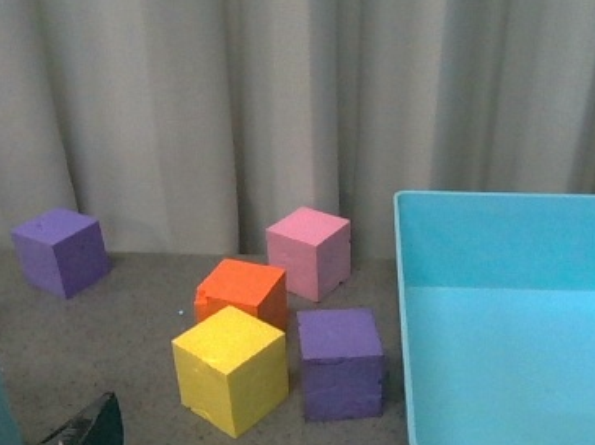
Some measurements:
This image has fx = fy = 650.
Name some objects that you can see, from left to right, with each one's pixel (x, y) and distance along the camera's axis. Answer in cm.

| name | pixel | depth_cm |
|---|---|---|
| purple cube | [61, 251] | 61.0 |
| yellow cube | [232, 365] | 44.3 |
| orange cube | [255, 289] | 53.0 |
| pink cube | [313, 246] | 60.1 |
| purple cube | [343, 361] | 45.6 |

